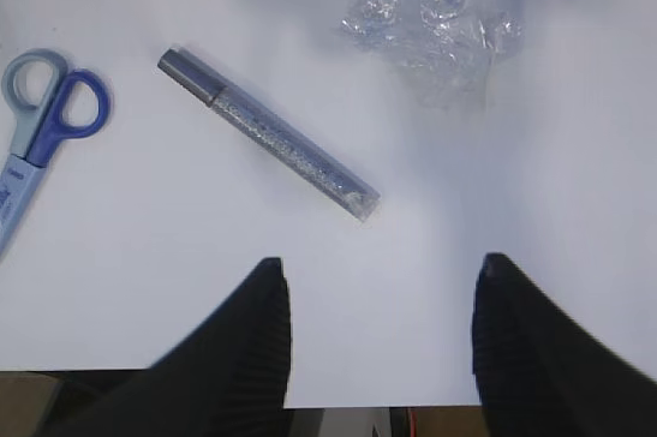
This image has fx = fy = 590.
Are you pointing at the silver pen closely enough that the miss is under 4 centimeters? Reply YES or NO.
NO
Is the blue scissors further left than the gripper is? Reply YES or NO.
YES
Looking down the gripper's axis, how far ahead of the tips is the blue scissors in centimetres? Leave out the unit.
18.8
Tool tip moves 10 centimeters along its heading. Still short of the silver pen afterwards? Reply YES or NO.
YES
